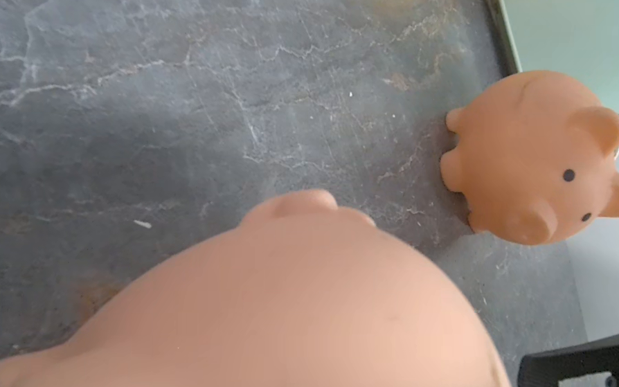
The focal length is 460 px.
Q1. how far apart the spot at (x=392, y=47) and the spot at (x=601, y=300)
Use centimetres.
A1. 52.1 centimetres

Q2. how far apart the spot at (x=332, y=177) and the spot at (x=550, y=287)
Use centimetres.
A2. 38.8 centimetres

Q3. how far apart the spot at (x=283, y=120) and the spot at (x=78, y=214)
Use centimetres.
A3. 10.2 centimetres

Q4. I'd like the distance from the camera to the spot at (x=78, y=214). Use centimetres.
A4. 13.3 centimetres

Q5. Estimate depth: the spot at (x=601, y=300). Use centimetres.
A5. 62.8 centimetres

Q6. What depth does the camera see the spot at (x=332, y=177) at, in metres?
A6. 0.231 metres

